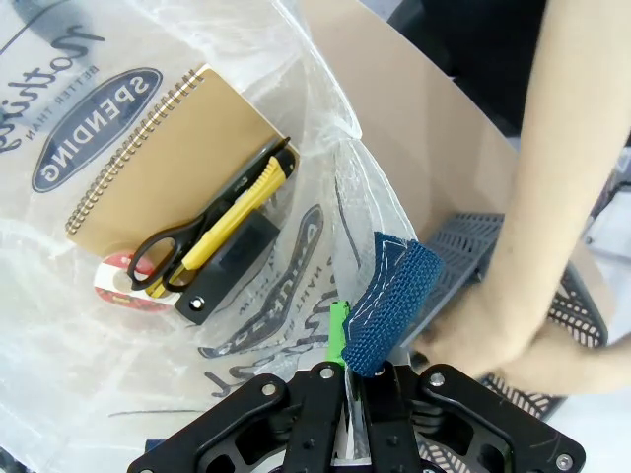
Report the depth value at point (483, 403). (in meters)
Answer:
That's 0.082 m.
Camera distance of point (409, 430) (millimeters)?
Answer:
Point (409, 430) sits about 76 mm away.
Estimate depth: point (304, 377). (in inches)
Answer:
4.2 in.
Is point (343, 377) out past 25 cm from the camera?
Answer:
no
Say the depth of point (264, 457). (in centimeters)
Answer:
9.5 cm, roughly.
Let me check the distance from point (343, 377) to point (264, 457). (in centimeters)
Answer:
About 3.5 cm, straight-line.
